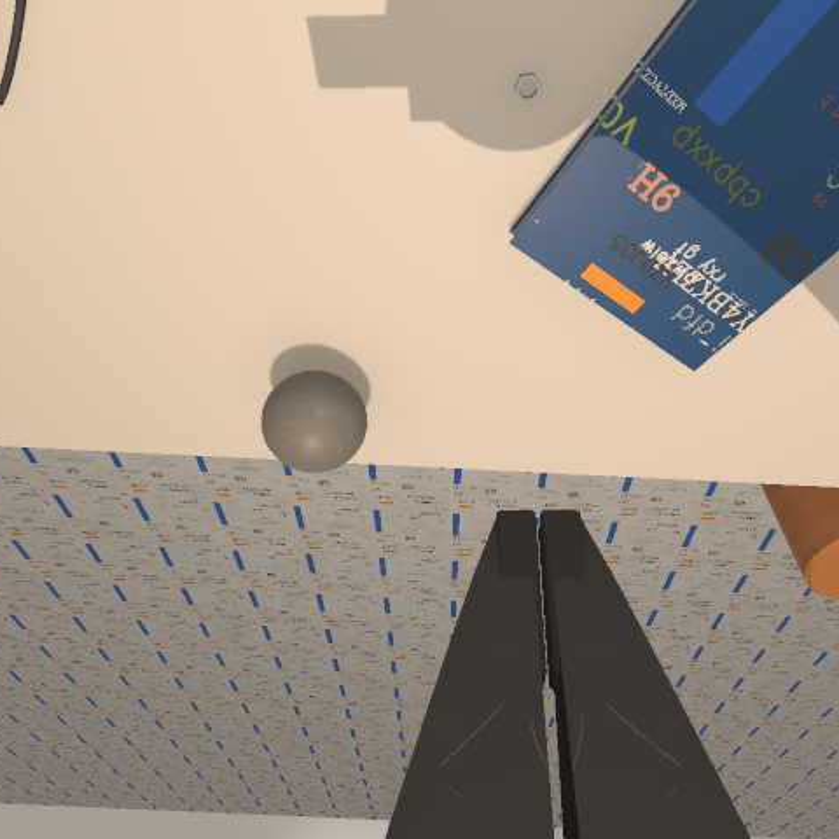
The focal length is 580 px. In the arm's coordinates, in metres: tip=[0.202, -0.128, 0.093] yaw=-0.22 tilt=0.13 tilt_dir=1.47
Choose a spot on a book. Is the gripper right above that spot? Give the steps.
Book: pixel (766, 151)
Spot straight below the gripper: (515, 200)
Offset right in the picture ≈ 0.101 m
Offset up in the picture ≈ 0.024 m
Picture right, in the arm's axes = (cos(yaw), sin(yaw)) = (cos(-0.22), sin(-0.22)) = (0.976, -0.218)
Picture up, in the arm's axes = (-sin(yaw), cos(yaw)) = (0.218, 0.976)
Move = offset right · picture right + offset up · picture up = 0.101 · (0.976, -0.218) + 0.024 · (0.218, 0.976) = (0.104, 0.001) m
New position = tip + move = (0.202, -0.128) + (0.104, 0.001) = (0.306, -0.127) m
Distance to move = √(0.104² + 0.001²) = 0.104 m
Lined up (within 0.02 m)? 0.104 ≥ 0.02, so no
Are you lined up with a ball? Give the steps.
Ball: pixel (313, 422)
Spot straight below the gripper: (515, 200)
Offset right in the picture ≈ -0.101 m
Offset up in the picture ≈ -0.093 m
Picture right, in the arm's axes = (cos(yaw), sin(yaw)) = (cos(-0.22), sin(-0.22)) = (0.976, -0.218)
Picture up, in the arm's axes = (-sin(yaw), cos(yaw)) = (0.218, 0.976)
Move = offset right · picture right + offset up · picture up = -0.101 · (0.976, -0.218) + (-0.093) · (0.218, 0.976) = (-0.119, -0.069) m
New position = tip + move = (0.202, -0.128) + (-0.119, -0.069) = (0.083, -0.197) m
Distance to move = √((-0.119)² + (-0.069)²) = 0.138 m
Lined up (within 0.02 m)? 0.138 ≥ 0.02, so no
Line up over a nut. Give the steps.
Nut: pixel (532, 97)
Spot straight below the gripper: (515, 200)
Offset right in the picture ≈ 0.006 m
Offset up in the picture ≈ 0.043 m
Picture right, in the arm's axes = (cos(yaw), sin(yaw)) = (cos(-0.22), sin(-0.22)) = (0.976, -0.218)
Picture up, in the arm's axes = (-sin(yaw), cos(yaw)) = (0.218, 0.976)
Move = offset right · picture right + offset up · picture up = 0.006 · (0.976, -0.218) + 0.043 · (0.218, 0.976) = (0.015, 0.041) m
New position = tip + move = (0.202, -0.128) + (0.015, 0.041) = (0.217, -0.087) m
Distance to move = √(0.015² + 0.041²) = 0.044 m
Lined up to begin with (within 0.02 m)? 0.044 ≥ 0.02, so no
